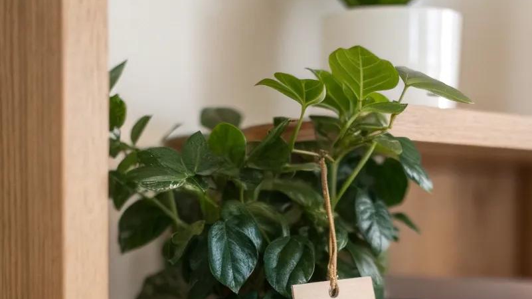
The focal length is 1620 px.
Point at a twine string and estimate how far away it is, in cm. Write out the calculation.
Pixel: (331, 231)
Edges: (323, 157), (335, 296)
Apparent size = √((335 − 323)² + (296 − 157)²) = 140 px
Real size ≈ 7.3 cm
Depth = focal length × real size / apparent size = 1620 × 7.3 / 140 = 84.5 cm
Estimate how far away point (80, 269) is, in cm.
74.2
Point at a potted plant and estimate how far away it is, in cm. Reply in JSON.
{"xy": [232, 286], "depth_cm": 82.5}
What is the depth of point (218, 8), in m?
1.112
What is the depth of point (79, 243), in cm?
74.0
